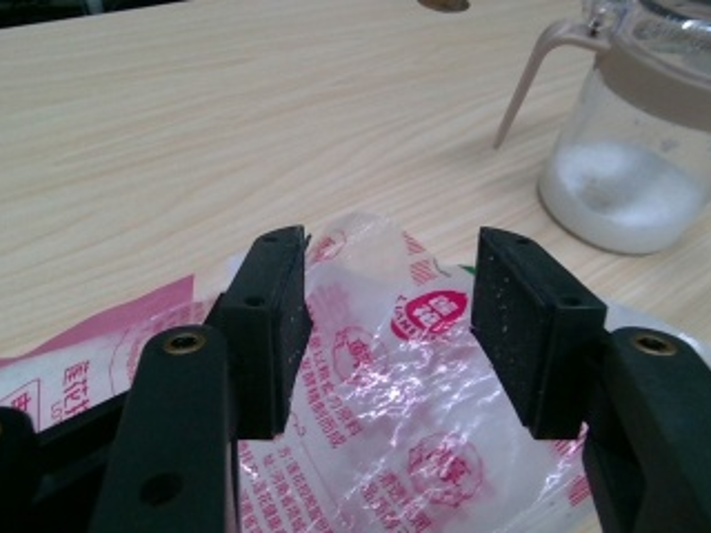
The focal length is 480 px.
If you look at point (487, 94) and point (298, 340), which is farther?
point (487, 94)

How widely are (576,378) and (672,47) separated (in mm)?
166

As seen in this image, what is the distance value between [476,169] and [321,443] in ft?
0.66

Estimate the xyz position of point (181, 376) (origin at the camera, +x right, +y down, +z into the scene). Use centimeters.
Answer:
(-2.4, 1.5, 6.7)

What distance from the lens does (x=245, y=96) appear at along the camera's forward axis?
31.6 cm

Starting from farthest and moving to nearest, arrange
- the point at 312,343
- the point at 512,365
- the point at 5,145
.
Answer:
1. the point at 5,145
2. the point at 312,343
3. the point at 512,365

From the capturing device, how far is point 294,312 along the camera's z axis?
92 millimetres

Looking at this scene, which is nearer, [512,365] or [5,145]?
[512,365]

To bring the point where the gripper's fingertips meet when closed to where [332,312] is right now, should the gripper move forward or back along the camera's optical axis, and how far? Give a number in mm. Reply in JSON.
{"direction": "forward", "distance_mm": 45}

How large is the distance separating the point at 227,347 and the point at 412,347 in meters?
0.09

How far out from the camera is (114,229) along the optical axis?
0.766 feet

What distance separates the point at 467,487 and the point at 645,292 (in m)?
0.16

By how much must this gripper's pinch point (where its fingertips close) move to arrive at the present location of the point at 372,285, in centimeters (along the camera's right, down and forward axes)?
(-0.5, 0.4, 5.6)

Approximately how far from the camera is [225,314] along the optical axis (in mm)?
77

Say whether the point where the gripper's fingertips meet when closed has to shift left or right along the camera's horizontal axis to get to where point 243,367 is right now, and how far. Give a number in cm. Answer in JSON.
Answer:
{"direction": "left", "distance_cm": 2.9}

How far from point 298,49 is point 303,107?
78 mm

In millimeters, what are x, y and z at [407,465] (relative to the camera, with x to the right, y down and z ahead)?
(14, 53, 129)

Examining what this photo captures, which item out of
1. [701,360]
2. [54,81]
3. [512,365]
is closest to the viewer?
[701,360]

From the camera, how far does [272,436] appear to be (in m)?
0.08

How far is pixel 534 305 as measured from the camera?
0.266 feet

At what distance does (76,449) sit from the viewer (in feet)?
0.22

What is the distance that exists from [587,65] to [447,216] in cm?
23.1

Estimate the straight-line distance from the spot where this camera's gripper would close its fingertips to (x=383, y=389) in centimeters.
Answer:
4.6

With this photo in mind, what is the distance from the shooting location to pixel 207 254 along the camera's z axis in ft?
0.75

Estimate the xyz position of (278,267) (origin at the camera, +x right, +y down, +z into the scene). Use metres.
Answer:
(-0.014, 0.000, 0.090)

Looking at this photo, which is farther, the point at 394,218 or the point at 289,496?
the point at 394,218

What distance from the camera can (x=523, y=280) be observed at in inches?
3.40
